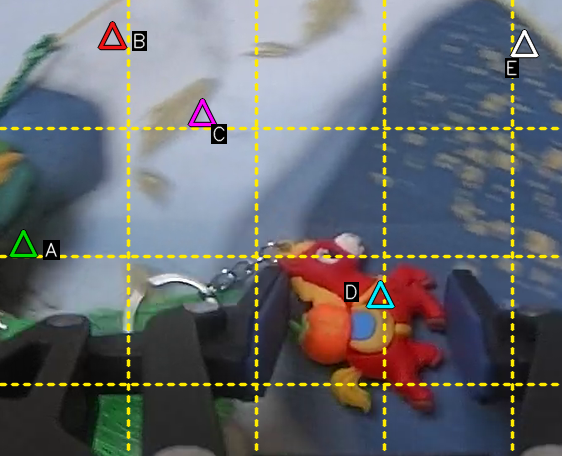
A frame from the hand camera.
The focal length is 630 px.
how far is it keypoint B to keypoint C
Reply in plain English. Around 0.064 m.
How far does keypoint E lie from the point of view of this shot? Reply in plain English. Roughly 0.200 m from the viewpoint.
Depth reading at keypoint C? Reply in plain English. The depth is 0.218 m.
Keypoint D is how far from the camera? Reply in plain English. I'd estimate 0.149 m.
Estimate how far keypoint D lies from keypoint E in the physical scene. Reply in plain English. roughly 0.113 m
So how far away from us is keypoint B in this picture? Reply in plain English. It's 0.246 m away.
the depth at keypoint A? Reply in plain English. Estimated at 0.214 m.
